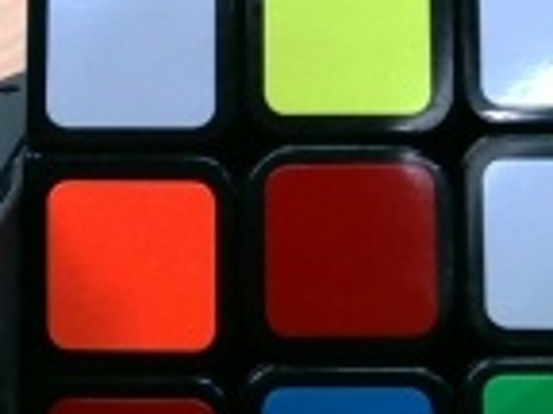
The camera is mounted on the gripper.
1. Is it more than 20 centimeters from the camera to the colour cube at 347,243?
No
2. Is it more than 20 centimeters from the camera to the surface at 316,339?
No
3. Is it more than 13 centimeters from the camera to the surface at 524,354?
No
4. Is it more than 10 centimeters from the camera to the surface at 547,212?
No
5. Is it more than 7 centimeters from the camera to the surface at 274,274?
Yes
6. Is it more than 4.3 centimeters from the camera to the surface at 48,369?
Yes
